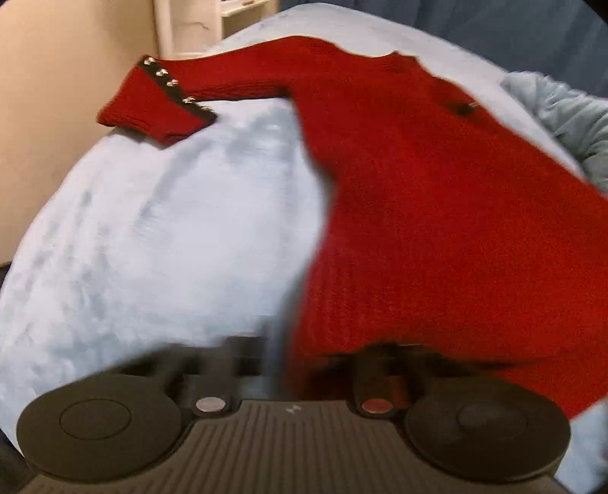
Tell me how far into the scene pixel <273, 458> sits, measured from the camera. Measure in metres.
0.045

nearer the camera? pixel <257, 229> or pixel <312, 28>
pixel <257, 229>

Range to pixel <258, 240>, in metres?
0.197

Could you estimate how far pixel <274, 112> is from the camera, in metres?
0.289

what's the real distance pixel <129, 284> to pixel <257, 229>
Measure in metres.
0.098

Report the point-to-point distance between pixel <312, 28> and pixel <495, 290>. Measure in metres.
0.747

